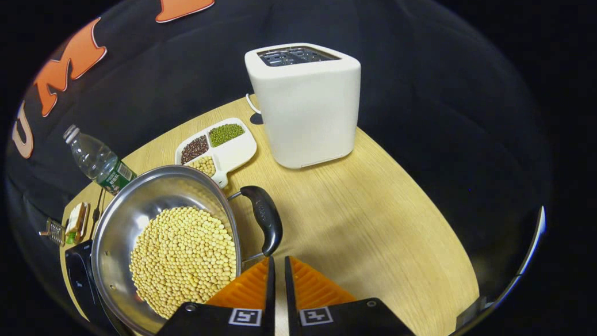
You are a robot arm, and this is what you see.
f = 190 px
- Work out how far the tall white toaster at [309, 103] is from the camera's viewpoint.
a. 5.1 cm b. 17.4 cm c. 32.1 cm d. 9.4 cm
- b. 17.4 cm
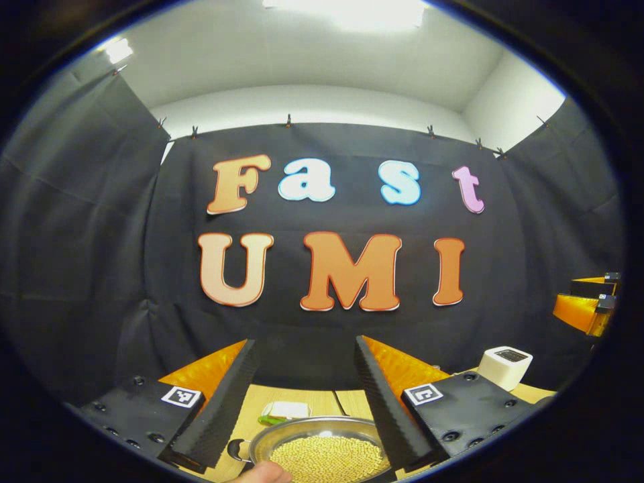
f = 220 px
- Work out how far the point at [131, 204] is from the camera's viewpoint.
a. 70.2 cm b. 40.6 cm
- a. 70.2 cm
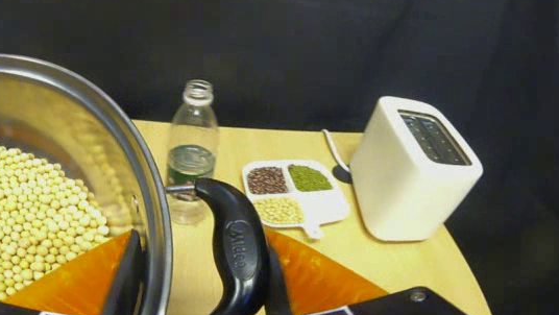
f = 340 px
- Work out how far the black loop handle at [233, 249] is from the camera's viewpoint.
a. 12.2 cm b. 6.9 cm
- a. 12.2 cm
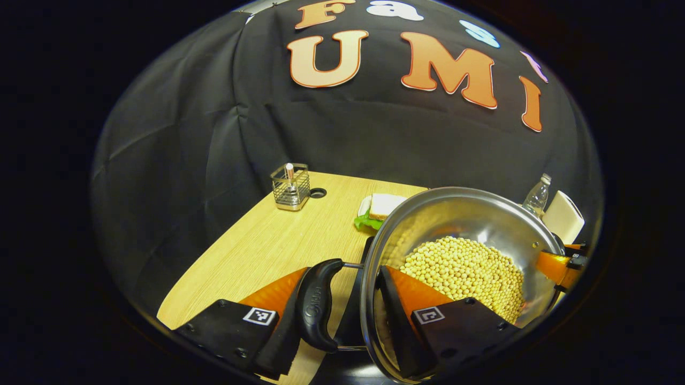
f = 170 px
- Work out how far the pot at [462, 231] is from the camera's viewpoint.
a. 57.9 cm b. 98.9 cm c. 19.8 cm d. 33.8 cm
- c. 19.8 cm
